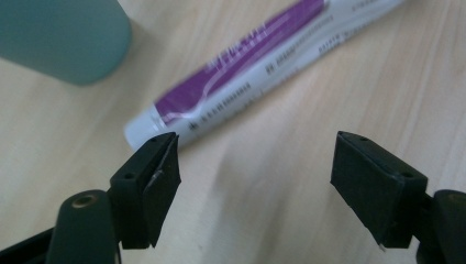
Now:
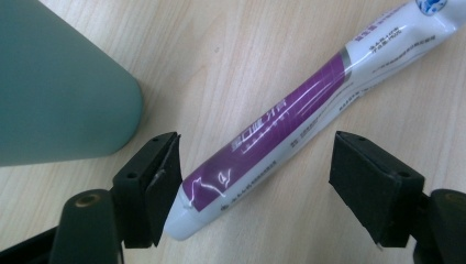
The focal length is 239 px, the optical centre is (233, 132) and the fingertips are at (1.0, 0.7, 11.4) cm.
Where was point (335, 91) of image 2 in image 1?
[313, 21]
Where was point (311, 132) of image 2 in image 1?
[289, 64]
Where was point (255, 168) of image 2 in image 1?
[228, 89]
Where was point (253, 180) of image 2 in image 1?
[225, 101]
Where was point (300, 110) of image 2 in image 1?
[278, 33]
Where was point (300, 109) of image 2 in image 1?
[278, 32]
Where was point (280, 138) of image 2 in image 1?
[256, 58]
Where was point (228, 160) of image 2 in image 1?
[202, 77]
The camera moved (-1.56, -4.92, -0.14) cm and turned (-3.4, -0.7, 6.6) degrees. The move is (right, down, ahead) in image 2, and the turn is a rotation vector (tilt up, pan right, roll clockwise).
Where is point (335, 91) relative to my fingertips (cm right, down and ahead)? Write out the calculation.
In image 1: (313, 21)
Lens distortion: small
With the camera's turn undone = (313, 21) rotated by (3.4, 0.7, -6.6) degrees = (304, -6)
Parallax in y = -6 − 91 = -97 px
Pixels from centre = -6 − 132 = -138 px
Depth = (focal length × move down − pixels from centre × move ahead) / parallax = (239 × (-4.92) − (-138) × (-0.14)) / (-97) = (-1175.88 − 19.32) / (-97) = -1195.2 / (-97) = 12.3 cm
Right of the camera = (x − centre x) × depth / focal length = (335 − 233) × 12.3 / 239 = 5.2 cm
Down from the camera = (y − centre y) × depth / focal length = (91 − 132) × 12.3 / 239 = -2.1 cm
Offset = (right, down, depth) − fingertips = (5.2, -2.1, 12.3) − (1.0, 0.7, 11.4) = (4.2, -2.8, 0.9) cm
Between the fingers? no
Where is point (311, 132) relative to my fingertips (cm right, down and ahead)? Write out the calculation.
In image 1: (289, 64)
Lens distortion: small
With the camera's turn undone = (289, 64) rotated by (3.4, 0.7, -6.6) degrees = (284, 42)
Parallax in y = 42 − 132 = -90 px
Pixels from centre = 42 − 132 = -90 px
Depth = (focal length × move down − pixels from centre × move ahead) / parallax = (239 × (-4.92) − (-90) × (-0.14)) / (-90) = (-1175.88 − 12.6) / (-90) = -1188.48 / (-90) = 13.2 cm
Right of the camera = (x − centre x) × depth / focal length = (311 − 233) × 13.2 / 239 = 4.3 cm
Down from the camera = (y − centre y) × depth / focal length = (132 − 132) × 13.2 / 239 = 0.0 cm
Offset = (right, down, depth) − fingertips = (4.3, 0.0, 13.2) − (1.0, 0.7, 11.4) = (3.3, -0.7, 1.8) cm
Between the fingers? no
